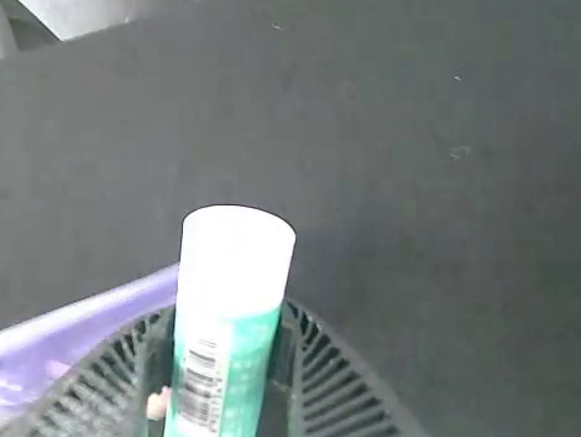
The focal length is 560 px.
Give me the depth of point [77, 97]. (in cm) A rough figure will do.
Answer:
47 cm
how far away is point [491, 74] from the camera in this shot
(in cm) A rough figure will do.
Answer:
35 cm
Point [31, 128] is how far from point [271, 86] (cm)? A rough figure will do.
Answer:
23 cm
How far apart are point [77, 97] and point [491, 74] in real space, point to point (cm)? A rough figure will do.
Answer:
33 cm
